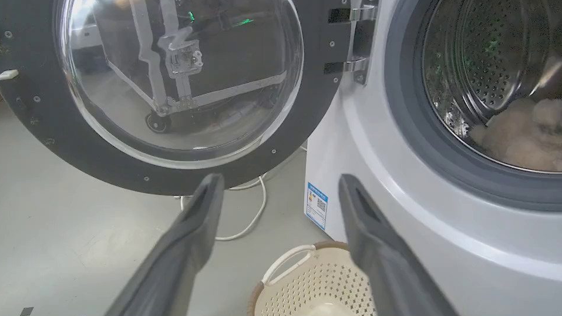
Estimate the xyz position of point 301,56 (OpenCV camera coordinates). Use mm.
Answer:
(23, -118, 336)

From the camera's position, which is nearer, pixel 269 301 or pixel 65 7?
pixel 65 7

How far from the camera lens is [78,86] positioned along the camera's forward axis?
1.059 feet

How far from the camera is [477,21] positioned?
0.64 metres

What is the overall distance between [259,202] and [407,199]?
454 mm

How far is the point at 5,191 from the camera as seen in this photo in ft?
2.89

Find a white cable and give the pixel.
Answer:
(260, 211)

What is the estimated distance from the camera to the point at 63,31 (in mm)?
302

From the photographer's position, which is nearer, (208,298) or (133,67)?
(133,67)

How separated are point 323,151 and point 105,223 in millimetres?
629

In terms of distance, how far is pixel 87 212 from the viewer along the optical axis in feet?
2.65

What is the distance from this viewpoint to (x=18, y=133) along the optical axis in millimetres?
1214

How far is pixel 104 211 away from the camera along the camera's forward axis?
2.660 ft

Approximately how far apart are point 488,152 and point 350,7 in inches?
14.58

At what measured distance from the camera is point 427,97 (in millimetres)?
476

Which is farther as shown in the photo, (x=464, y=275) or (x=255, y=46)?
(x=464, y=275)

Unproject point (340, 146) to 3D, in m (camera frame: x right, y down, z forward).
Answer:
(0.114, -0.022, 0.553)

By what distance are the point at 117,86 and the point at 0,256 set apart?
27.63 inches
